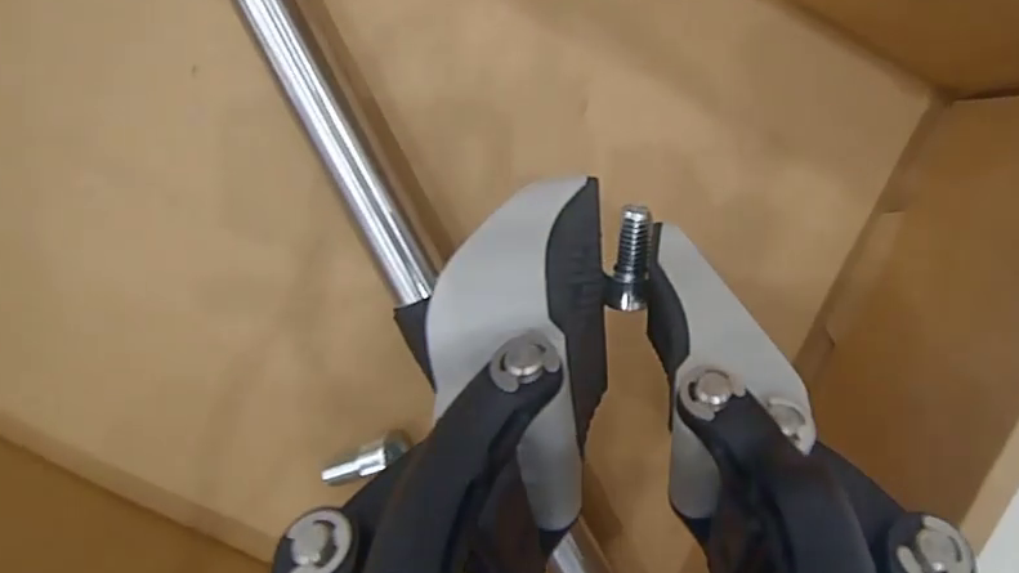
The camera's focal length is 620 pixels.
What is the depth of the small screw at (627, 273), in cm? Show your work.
True span ≈ 2.2 cm
Edge pixels: (624, 312), (633, 205)
Span in the image = √((633 - 624)² + (312 - 205)²) = 107 px
Distance from the camera = focal length · true span / span in the image = 620 · 2.2 / 107 = 12.7 cm
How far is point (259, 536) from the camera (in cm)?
16.9
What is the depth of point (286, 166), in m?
0.154
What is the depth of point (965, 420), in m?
0.123
